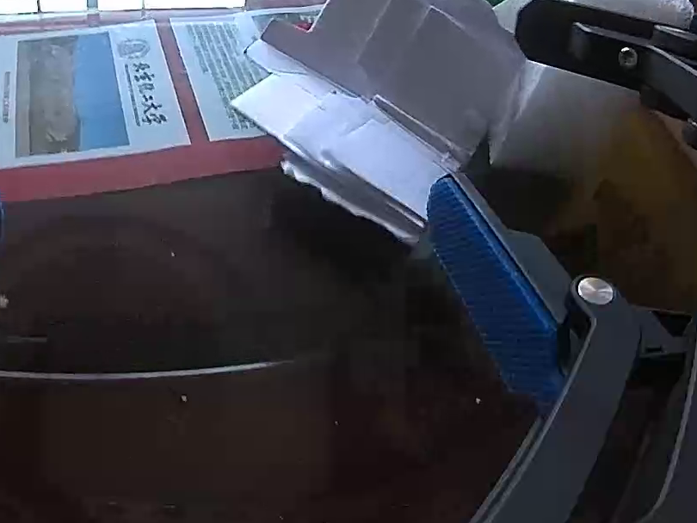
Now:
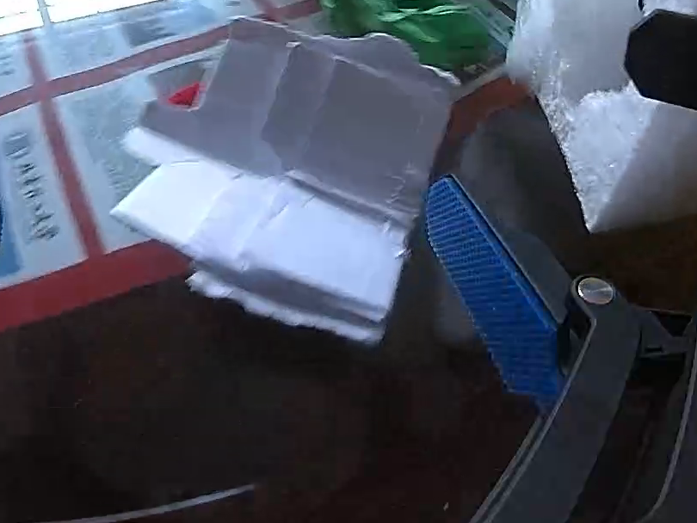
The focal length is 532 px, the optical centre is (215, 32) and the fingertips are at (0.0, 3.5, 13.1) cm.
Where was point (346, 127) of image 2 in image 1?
[428, 67]
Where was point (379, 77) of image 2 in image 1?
[463, 30]
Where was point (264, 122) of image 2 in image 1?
[362, 51]
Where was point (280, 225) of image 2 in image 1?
[360, 136]
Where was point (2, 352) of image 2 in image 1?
[100, 211]
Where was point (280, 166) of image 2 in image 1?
[369, 89]
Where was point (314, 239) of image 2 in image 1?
[386, 153]
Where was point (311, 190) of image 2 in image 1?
[391, 113]
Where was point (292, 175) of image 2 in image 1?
[378, 98]
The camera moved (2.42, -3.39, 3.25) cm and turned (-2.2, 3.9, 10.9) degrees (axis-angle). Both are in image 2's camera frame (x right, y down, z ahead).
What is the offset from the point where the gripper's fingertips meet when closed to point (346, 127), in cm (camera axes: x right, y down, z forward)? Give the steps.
In image 1: (428, 67)
Lens distortion: small
Corrected for the turn = (428, 67) rotated by (2.2, -3.9, -10.9) degrees = (388, 10)
Parallax in y = 10 - 127 = -117 px
Pixels from centre = 10 - 32 = -22 px
Depth = (focal length * move down - pixels from centre * move ahead) / parallax = (532 * (-3.39) - (-22) * 3.25) / (-117) = (-1803.48 - (-71.5)) / (-117) = -1731.98 / (-117) = 14.8 cm
Right of the camera ≈ 3.8 cm
Down from the camera ≈ 2.7 cm
From the fingertips = (right, down, depth) - fingertips = (3.8, 2.7, 14.8) - (0.0, 3.5, 13.1) = (3.8, -0.8, 1.7) cm
Between the fingers? no
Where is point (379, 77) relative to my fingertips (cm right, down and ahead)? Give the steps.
In image 1: (463, 30)
Lens distortion: noticeable, but triangulation still works here
Corrected for the turn = (463, 30) rotated by (2.2, -3.9, -10.9) degrees = (414, -32)
Parallax in y = -32 - 77 = -109 px
Pixels from centre = -32 - 32 = -64 px
Depth = (focal length * move down - pixels from centre * move ahead) / parallax = (532 * (-3.39) - (-64) * 3.25) / (-109) = (-1803.48 - (-208)) / (-109) = -1595.48 / (-109) = 14.6 cm
Right of the camera ≈ 4.7 cm
Down from the camera ≈ 1.3 cm
From the fingertips = (right, down, depth) - fingertips = (4.7, 1.3, 14.6) - (0.0, 3.5, 13.1) = (4.7, -2.2, 1.5) cm
Between the fingers? no
